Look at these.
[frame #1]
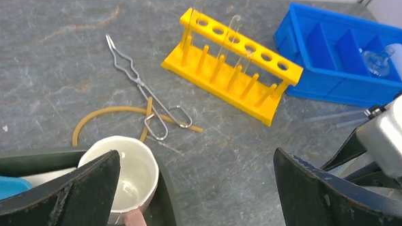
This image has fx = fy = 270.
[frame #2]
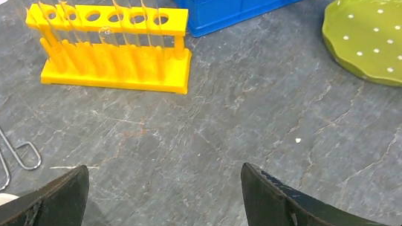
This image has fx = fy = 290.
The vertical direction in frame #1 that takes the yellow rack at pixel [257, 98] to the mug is down.
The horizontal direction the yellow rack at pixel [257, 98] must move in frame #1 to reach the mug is left.
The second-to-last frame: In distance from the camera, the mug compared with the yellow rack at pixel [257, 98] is closer.
